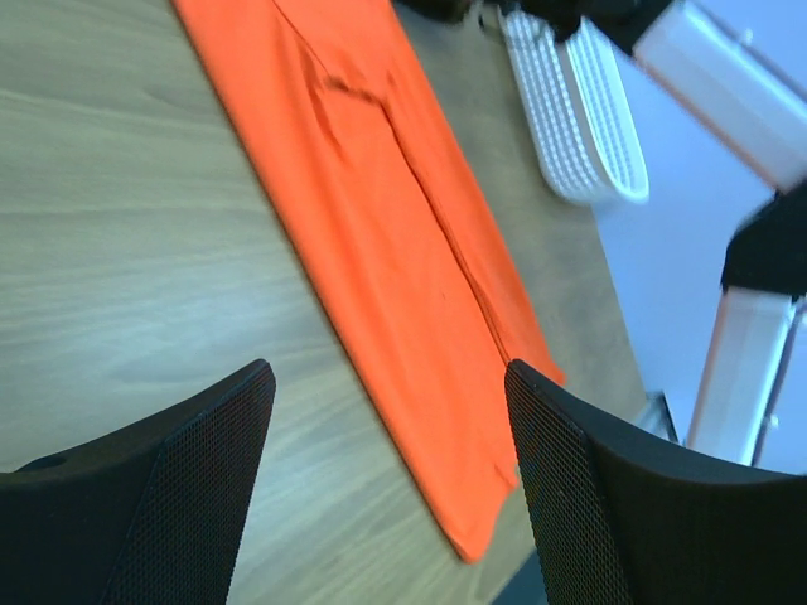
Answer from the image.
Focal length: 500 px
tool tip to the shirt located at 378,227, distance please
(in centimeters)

25 centimeters.

